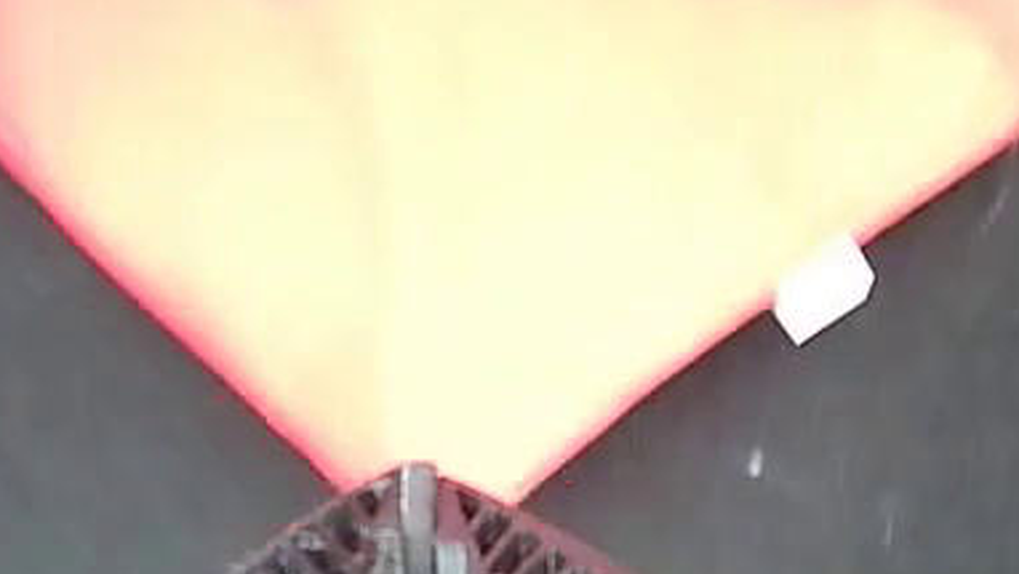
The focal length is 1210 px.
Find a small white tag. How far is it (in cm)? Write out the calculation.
Pixel: (828, 287)
Edges: (776, 318), (865, 259)
Span in pixels = sqrt((865 - 776)**2 + (318 - 259)**2) = 107 px
Physical span ~ 1.8 cm
Distance = focal length * physical span / span in pixels = 1210 * 1.8 / 107 = 20.4 cm
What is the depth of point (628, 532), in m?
0.230
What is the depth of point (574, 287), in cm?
21.7
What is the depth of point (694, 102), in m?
0.206
